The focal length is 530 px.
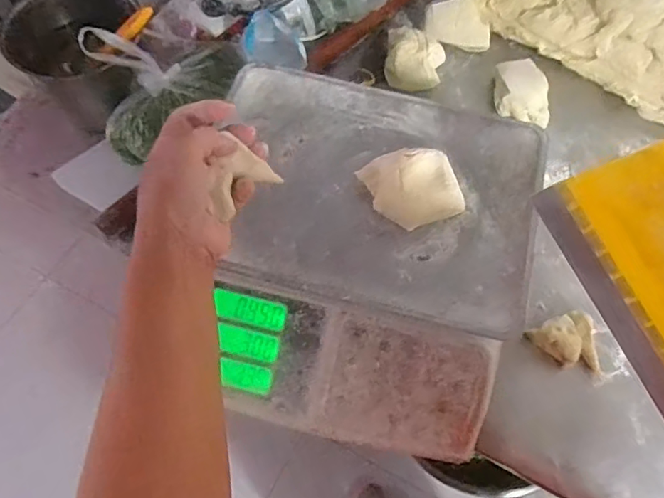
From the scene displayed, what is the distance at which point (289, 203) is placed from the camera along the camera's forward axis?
1.702ft

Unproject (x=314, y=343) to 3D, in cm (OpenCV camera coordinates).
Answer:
(-1.6, 8.9, 50.1)

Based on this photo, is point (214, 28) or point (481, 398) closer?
point (481, 398)

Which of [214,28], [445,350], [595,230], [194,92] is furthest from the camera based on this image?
[214,28]

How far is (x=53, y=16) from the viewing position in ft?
2.11

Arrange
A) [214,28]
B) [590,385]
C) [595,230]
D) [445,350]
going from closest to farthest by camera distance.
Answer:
[595,230] → [445,350] → [590,385] → [214,28]

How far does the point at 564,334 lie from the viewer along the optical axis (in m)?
0.53

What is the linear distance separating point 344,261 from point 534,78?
38.1cm

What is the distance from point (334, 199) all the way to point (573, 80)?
1.307ft

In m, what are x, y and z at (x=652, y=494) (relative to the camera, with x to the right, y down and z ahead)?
(0.312, 0.239, 0.488)

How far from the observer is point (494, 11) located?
71.8 centimetres

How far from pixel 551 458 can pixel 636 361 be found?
0.19m

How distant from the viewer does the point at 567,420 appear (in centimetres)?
53.0

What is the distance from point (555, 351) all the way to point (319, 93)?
376 millimetres

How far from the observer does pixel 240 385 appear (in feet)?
1.70

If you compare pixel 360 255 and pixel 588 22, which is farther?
pixel 588 22

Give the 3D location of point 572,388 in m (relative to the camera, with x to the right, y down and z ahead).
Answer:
(0.254, 0.148, 0.538)

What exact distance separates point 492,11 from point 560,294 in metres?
0.41

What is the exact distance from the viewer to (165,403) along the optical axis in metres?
0.32

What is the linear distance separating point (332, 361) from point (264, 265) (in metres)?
0.11

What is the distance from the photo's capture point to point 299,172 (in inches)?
20.97

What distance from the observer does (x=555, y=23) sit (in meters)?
0.68

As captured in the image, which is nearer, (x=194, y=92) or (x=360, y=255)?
(x=360, y=255)
